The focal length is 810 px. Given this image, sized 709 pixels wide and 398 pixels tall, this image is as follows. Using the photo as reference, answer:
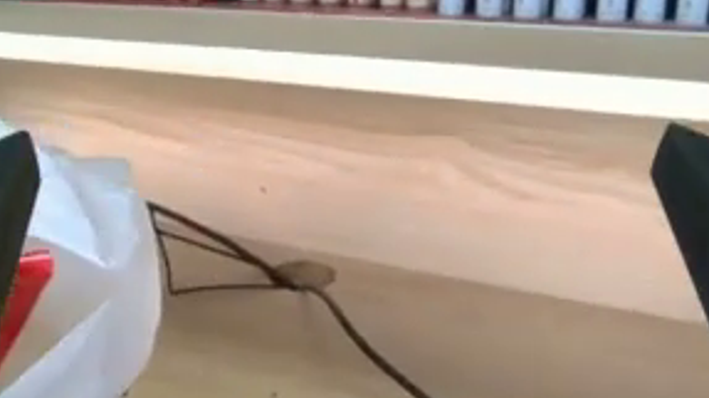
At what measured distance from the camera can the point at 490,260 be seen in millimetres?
479

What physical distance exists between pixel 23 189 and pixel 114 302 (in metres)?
0.127

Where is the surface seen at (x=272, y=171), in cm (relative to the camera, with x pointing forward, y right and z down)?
(51.8, -5.4, -1.7)

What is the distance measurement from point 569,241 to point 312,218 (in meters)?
0.159

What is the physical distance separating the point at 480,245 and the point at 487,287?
0.026m

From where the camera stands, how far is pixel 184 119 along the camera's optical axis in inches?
20.89

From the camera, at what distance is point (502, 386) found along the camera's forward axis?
39.8 cm

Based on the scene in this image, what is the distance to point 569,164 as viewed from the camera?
436 millimetres

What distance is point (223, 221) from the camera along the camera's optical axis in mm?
554

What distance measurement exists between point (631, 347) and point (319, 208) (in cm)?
19.8

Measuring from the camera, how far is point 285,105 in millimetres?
492

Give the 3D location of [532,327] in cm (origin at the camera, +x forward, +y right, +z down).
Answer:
(44.6, 9.4, 7.0)

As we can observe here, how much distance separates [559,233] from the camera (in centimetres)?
45.4

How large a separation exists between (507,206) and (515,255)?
31mm

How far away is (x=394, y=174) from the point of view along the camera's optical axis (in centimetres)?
48.2

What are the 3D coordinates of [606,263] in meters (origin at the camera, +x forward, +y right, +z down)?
(0.452, 0.135, 0.035)

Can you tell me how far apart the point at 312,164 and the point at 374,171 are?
1.63 inches

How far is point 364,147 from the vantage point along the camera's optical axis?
48.2 centimetres
